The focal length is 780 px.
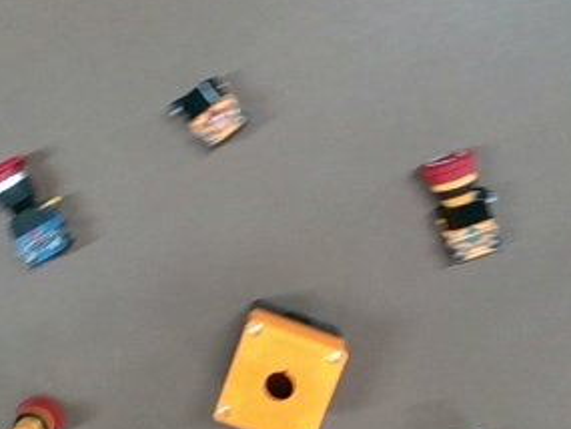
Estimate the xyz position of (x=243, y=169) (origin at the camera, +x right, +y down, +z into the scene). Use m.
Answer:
(-0.032, -0.033, 0.579)

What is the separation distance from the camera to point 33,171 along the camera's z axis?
58.1cm

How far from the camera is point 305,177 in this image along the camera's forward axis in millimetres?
579

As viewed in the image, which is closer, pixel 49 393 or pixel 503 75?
pixel 503 75

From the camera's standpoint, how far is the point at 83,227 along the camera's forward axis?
587 mm

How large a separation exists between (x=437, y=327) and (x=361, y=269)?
0.07 m

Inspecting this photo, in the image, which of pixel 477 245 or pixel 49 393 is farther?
pixel 49 393

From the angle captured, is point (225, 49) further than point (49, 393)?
No

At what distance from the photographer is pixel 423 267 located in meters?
0.59

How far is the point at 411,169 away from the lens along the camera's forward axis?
1.896ft

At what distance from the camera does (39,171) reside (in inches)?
22.88

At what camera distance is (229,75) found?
22.46 inches

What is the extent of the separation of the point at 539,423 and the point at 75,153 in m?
0.41

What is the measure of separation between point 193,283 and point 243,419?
0.11 meters

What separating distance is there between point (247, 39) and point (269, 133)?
6.9 cm

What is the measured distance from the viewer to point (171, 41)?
1.864 feet

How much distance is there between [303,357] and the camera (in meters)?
0.53

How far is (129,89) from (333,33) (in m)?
0.15

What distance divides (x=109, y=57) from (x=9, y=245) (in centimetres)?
16.3

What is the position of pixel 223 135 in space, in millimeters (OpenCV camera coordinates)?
(-44, -55, 549)

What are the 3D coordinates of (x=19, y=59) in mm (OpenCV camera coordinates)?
(-197, -114, 571)
